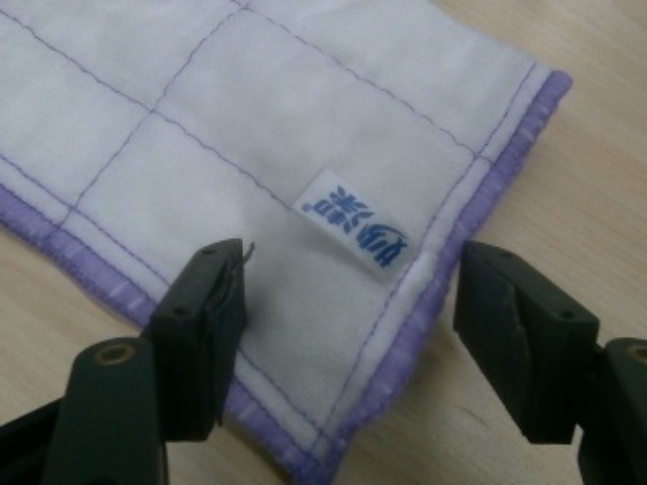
Is a small white label visible? Answer yes or no.
Yes.
What's the spatial distance between pixel <559, 176> and pixel <39, 382>? (in cm)
15.4 cm or so.
Ranking pixel <437, 308> and pixel <138, 150> by distance from the camera, which comes out farther?
Pixel <138, 150> is farther.
